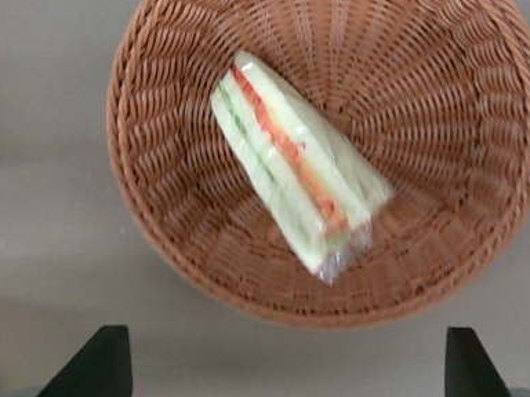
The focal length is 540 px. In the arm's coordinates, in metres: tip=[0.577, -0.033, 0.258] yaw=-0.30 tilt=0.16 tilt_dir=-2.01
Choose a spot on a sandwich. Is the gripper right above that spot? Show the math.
Sandwich: pixel (298, 160)
Where the gripper would land: (315, 167)
Gap right in the image ≈ -0.010 m
Gap up in the image ≈ 0.001 m
Image right, in the arm's axes = (cos(yaw), sin(yaw)) = (cos(-0.30), sin(-0.30)) = (0.955, -0.296)
Image up, in the arm's axes = (-sin(yaw), cos(yaw)) = (0.296, 0.955)
Move = gap right * image right + gap up * image up = -0.010 * (0.955, -0.296) + 0.001 * (0.296, 0.955) = (-0.009, 0.004) m
Target = tip + move = (0.577, -0.033) + (-0.009, 0.004) = (0.568, -0.029) m
Length of the move = sqrt((-0.009)^2 + 0.004^2) = 0.010 m
Lined up (within 0.02 m)? 0.010 < 0.02, so yes
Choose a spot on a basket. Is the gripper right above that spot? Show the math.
Basket: pixel (465, 61)
Where the gripper would land: (315, 167)
Gap right in the image ≈ 0.104 m
Gap up in the image ≈ 0.048 m
Image right, in the arm's axes = (cos(yaw), sin(yaw)) = (cos(-0.30), sin(-0.30)) = (0.955, -0.296)
Image up, in the arm's axes = (-sin(yaw), cos(yaw)) = (0.296, 0.955)
Move = gap right * image right + gap up * image up = 0.104 * (0.955, -0.296) + 0.048 * (0.296, 0.955) = (0.114, 0.015) m
Target = tip + move = (0.577, -0.033) + (0.114, 0.015) = (0.691, -0.018) m
Length of the move = sqrt(0.114^2 + 0.015^2) = 0.115 m
Lined up (within 0.02 m)? 0.115 >= 0.02, so no
